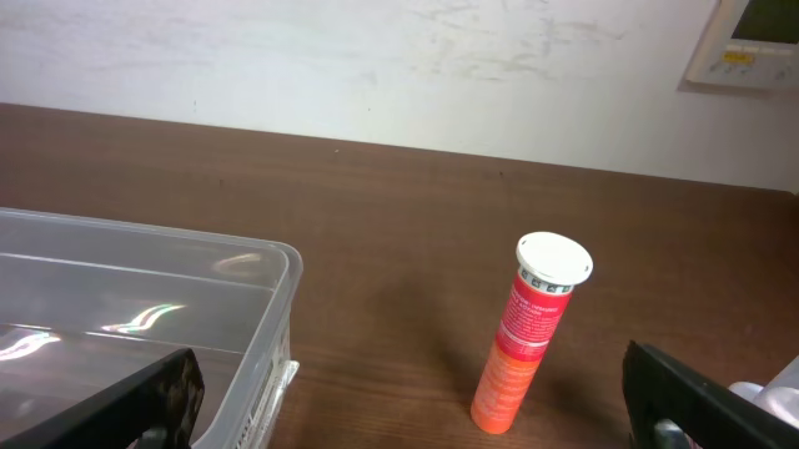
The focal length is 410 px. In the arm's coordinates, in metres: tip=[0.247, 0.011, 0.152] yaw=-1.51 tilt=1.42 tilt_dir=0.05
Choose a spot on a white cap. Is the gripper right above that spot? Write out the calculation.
White cap: pixel (553, 256)
Going straight down, the gripper lands: below the picture
Offset right in the picture ≈ 0.074 m
Offset up in the picture ≈ 0.088 m
Picture right, in the arm's axes = (cos(yaw), sin(yaw)) = (cos(-1.51), sin(-1.51)) = (0.061, -0.998)
Picture up, in the arm's axes = (-sin(yaw), cos(yaw)) = (0.998, 0.061)
Move = offset right × picture right + offset up × picture up = 0.074 × (0.061, -0.998) + 0.088 × (0.998, 0.061) = (0.092, -0.068) m
Goal = tip + move = (0.247, 0.011) + (0.092, -0.068) = (0.339, -0.057) m
Distance to move = √(0.092² + (-0.068)²) = 0.114 m
Lined up (within 0.02 m)? 0.114 ≥ 0.02, so no
